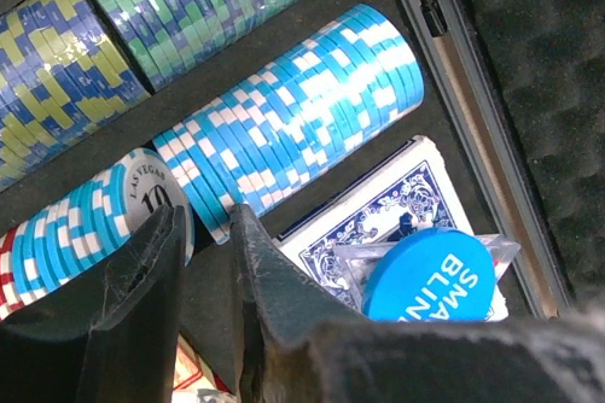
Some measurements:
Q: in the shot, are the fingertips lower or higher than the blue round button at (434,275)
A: higher
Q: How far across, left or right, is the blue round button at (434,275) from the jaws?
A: 7.2 cm right
